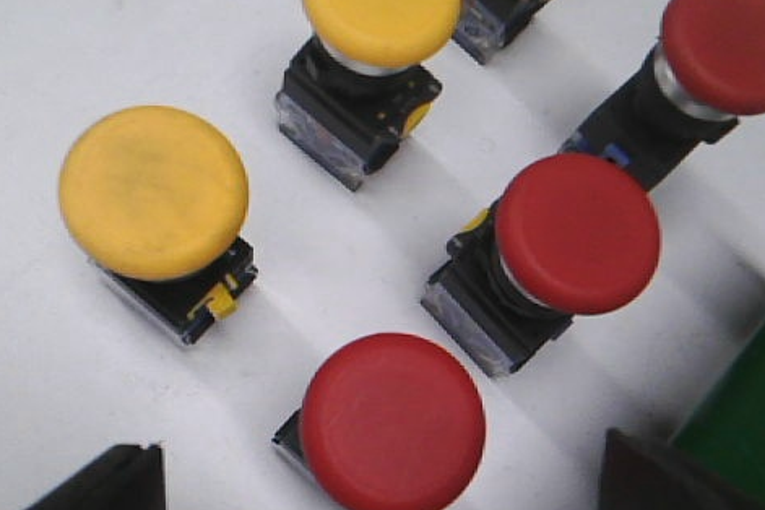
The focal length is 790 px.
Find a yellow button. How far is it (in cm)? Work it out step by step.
Pixel: (151, 179)
Opposite edges: (90, 129), (218, 256)
Size in the image = √((218 - 90)² + (256 - 129)²) = 180 px
True size ≈ 3.7 cm
Distance from the camera = focal length · true size / size in the image = 790 · 3.7 / 180 = 16.2 cm
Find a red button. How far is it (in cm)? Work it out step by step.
Pixel: (390, 423)
Opposite edges: (327, 361), (459, 493)
Size in the image = √((459 - 327)² + (493 - 361)²) = 187 px
True size ≈ 3.8 cm
Distance from the camera = focal length · true size / size in the image = 790 · 3.8 / 187 = 16.1 cm
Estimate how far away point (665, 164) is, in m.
0.232
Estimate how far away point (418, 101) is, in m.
0.222
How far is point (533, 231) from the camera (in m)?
0.176
